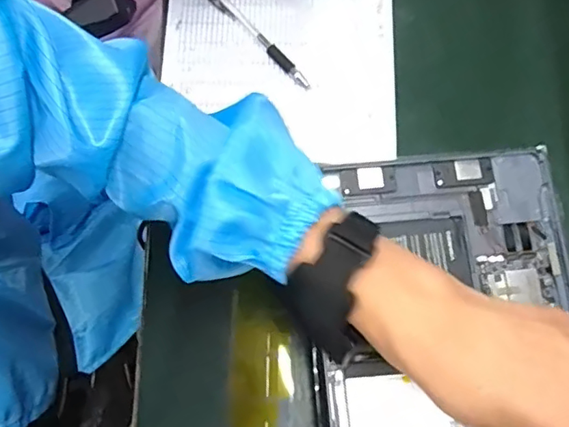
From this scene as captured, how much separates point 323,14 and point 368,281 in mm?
332

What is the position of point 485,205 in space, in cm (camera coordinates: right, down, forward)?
(13.7, -0.6, 37.3)

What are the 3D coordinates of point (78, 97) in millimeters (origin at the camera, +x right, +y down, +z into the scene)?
(-104, -59, 274)

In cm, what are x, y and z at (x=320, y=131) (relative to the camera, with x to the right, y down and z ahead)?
(3.1, -7.3, 48.2)

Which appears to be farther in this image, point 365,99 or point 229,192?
point 365,99

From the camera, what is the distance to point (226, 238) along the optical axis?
10.56 inches

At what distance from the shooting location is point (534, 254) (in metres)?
0.365

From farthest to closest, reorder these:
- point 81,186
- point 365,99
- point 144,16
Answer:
point 144,16 > point 365,99 > point 81,186

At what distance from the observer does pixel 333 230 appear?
0.898ft

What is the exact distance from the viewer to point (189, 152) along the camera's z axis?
0.927ft

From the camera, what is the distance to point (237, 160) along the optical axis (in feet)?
0.883

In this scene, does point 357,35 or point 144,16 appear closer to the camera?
point 357,35

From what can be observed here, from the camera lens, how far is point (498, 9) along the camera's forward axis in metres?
0.529

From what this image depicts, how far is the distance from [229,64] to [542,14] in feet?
0.986

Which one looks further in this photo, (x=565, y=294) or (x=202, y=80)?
(x=202, y=80)

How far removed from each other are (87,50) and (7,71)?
0.057 meters

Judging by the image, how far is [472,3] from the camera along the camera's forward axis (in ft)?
1.756

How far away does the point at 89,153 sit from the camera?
0.875 feet

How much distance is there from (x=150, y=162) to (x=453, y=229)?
207 mm

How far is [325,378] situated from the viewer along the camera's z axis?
34.0cm

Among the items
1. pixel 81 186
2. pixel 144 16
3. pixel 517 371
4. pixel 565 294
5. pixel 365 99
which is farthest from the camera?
pixel 144 16

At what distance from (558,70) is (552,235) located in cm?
21.4

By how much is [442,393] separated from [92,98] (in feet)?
0.746
